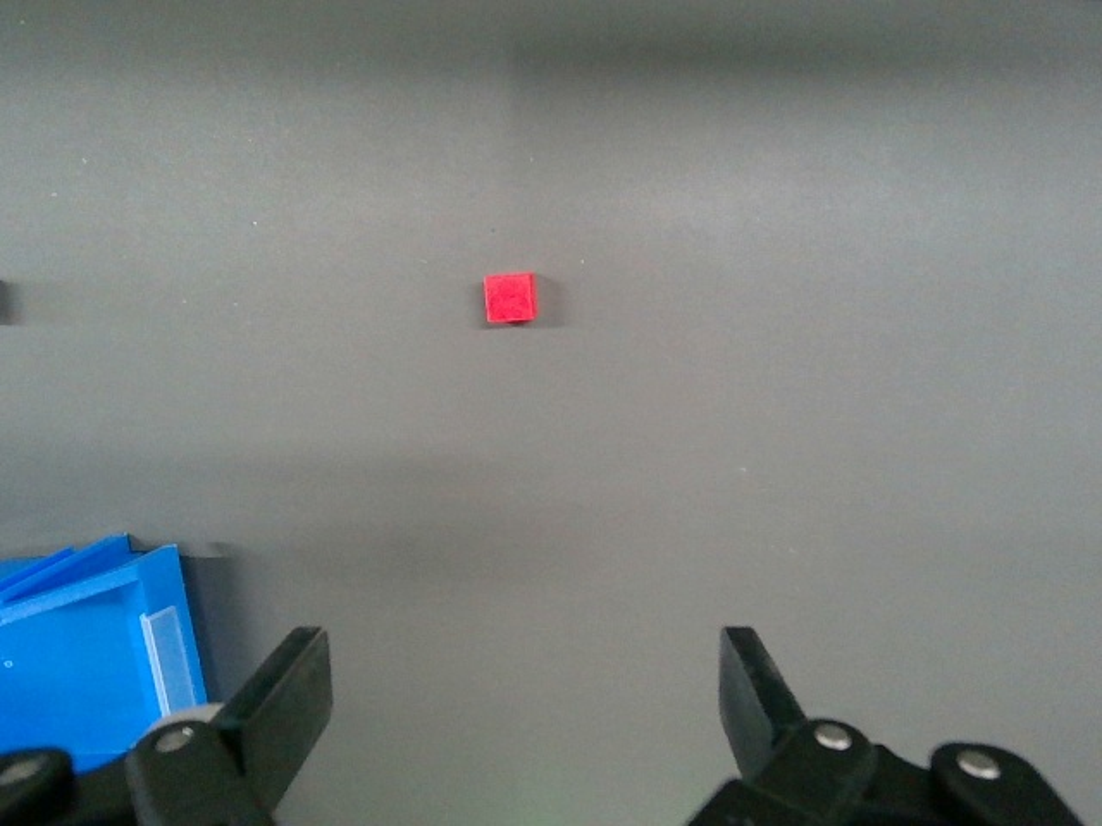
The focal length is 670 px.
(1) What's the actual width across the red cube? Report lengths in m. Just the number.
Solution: 0.040
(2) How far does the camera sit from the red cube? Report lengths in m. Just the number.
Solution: 0.528
